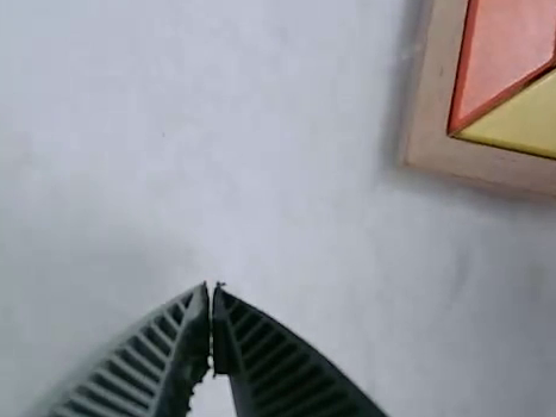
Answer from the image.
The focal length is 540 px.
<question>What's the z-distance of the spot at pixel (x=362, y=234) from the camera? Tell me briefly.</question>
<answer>15.2 centimeters, roughly.</answer>
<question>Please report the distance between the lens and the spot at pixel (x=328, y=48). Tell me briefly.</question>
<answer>15.7 centimeters.</answer>
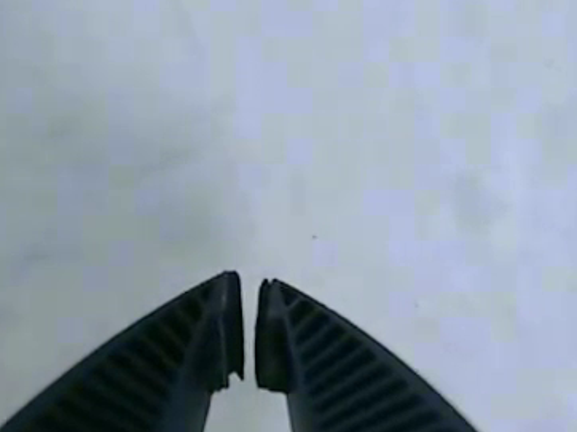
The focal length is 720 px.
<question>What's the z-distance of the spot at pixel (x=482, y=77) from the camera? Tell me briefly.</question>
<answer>13.2 centimeters, roughly.</answer>
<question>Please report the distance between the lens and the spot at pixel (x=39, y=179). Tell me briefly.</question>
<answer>14.2 centimeters.</answer>
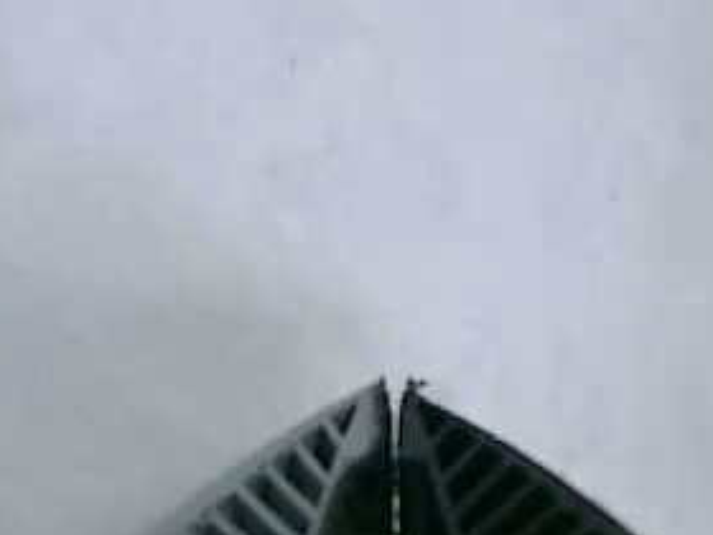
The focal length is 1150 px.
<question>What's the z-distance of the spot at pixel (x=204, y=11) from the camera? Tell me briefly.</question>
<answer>15.3 centimeters, roughly.</answer>
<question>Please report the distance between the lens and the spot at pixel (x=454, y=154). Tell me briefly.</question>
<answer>15.0 centimeters.</answer>
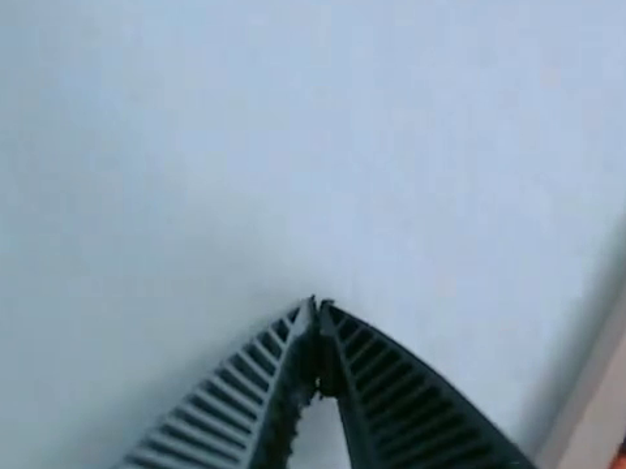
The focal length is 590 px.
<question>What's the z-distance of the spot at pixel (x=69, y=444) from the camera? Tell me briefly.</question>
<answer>12.3 centimeters, roughly.</answer>
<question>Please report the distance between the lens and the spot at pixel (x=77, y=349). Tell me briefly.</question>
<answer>12.5 centimeters.</answer>
